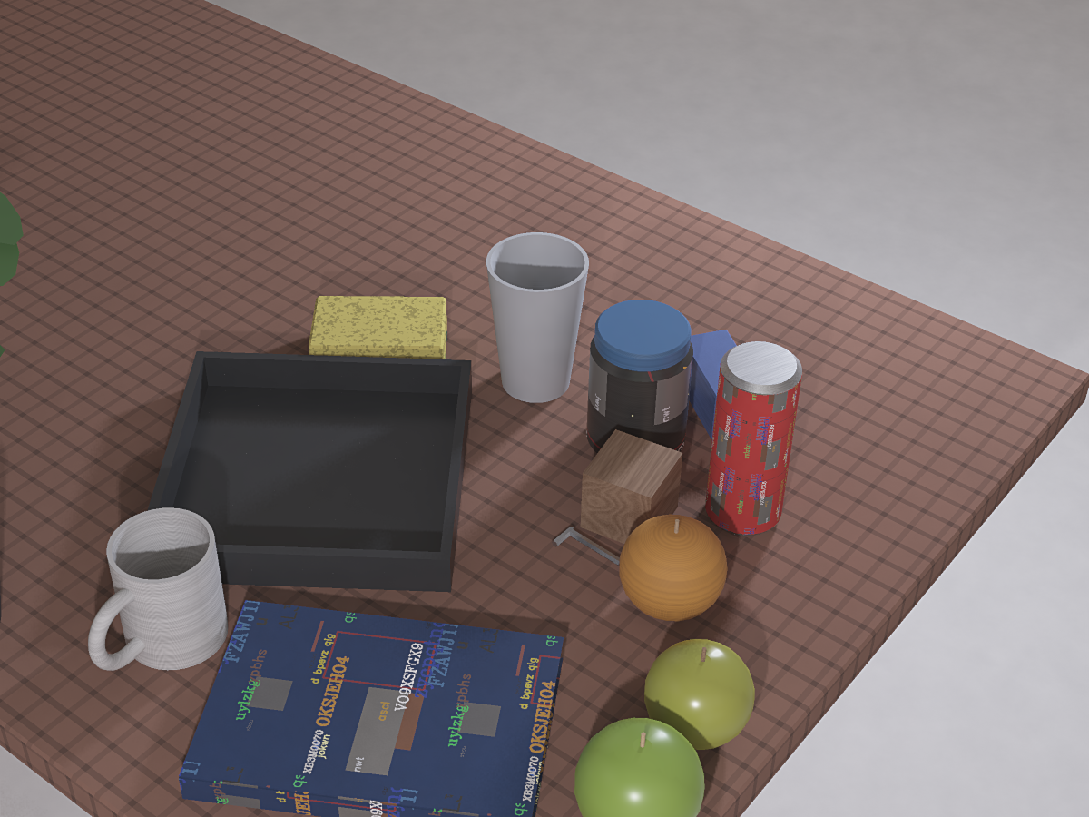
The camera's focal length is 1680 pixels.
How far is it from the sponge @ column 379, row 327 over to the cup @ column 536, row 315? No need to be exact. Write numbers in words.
Fourteen centimetres
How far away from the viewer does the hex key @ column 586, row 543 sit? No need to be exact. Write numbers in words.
One hundred fourteen centimetres
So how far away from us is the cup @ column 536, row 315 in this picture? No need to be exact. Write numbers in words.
One hundred nineteen centimetres
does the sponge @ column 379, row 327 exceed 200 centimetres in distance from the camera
No
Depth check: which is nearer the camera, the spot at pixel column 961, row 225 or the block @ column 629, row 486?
The block @ column 629, row 486
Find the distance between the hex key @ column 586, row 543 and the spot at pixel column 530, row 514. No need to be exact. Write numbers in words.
Five centimetres
